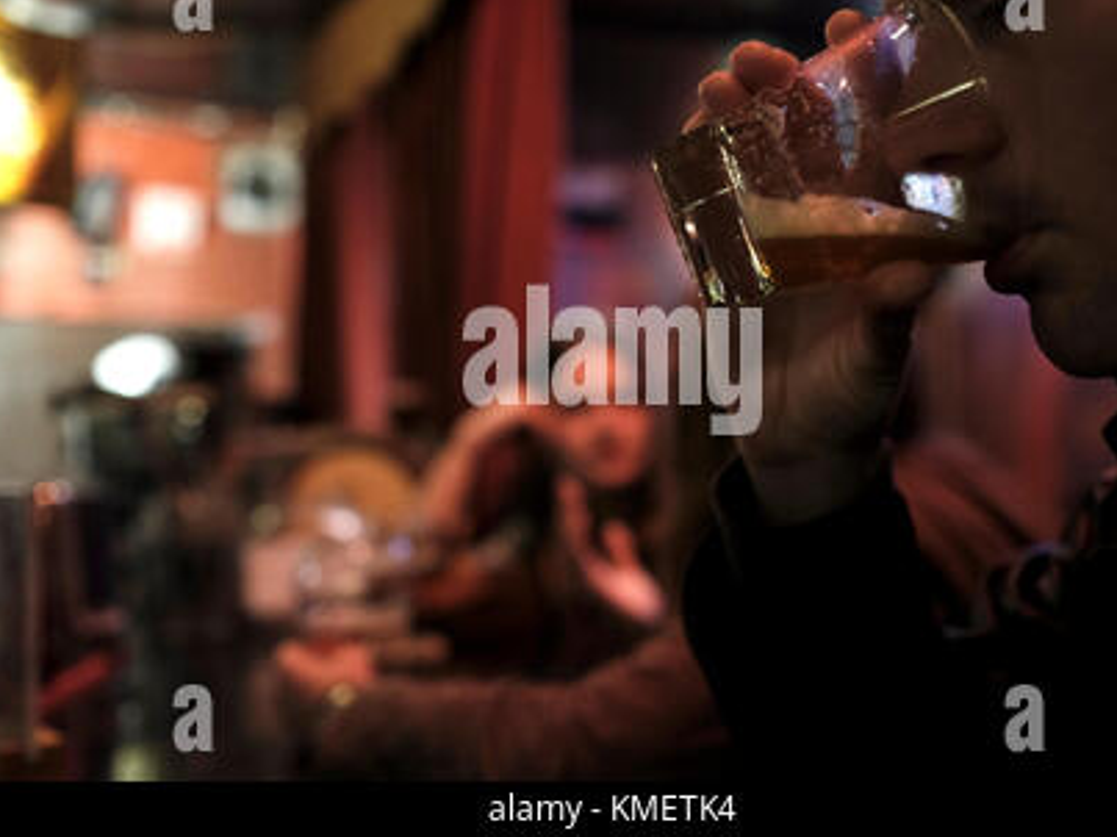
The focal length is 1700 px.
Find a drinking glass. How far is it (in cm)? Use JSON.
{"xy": [830, 164], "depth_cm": 42.7}
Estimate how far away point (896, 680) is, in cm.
51.6
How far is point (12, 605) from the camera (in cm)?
54.1
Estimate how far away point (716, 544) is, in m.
0.528
